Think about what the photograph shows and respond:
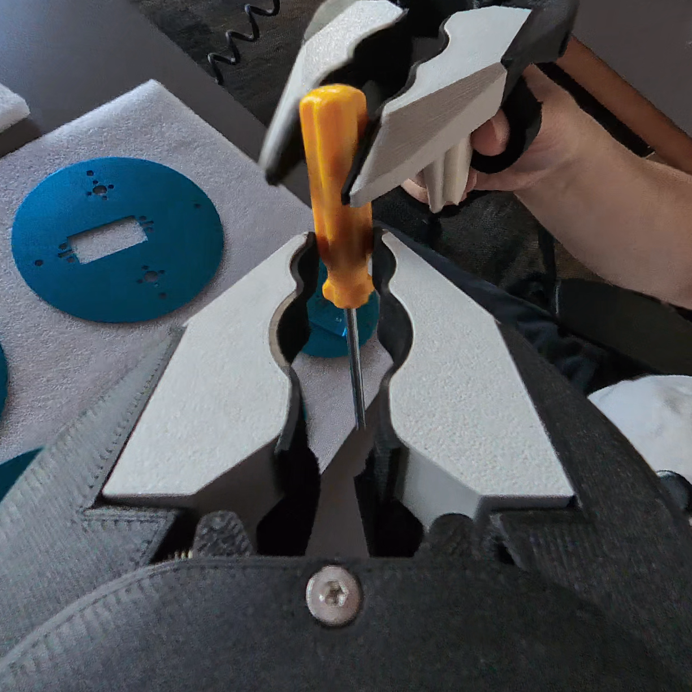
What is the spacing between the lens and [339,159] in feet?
0.373

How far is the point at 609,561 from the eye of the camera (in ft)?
0.201

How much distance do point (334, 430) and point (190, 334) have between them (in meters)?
0.208

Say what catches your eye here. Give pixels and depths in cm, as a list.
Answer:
- screwdriver [331, 146]: 11.2 cm
- blue disc [117, 238]: 28.2 cm
- thin metal shaft [355, 376]: 18.5 cm
- white foam sheet [158, 134]: 31.2 cm

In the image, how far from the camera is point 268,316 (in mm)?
98

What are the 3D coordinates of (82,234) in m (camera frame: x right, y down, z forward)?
(-0.164, -0.072, 0.276)

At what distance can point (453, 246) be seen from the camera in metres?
1.302

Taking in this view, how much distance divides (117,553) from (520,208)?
1.582 metres

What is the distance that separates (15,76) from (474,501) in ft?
1.311

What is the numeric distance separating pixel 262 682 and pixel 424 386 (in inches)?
1.86

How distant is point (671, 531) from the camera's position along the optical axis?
64 mm

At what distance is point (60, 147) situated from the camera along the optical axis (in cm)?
28.7

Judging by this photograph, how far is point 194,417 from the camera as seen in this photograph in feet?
0.257

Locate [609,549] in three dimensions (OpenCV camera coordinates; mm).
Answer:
(33, 25, 62)

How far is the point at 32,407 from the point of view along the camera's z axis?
0.800 ft
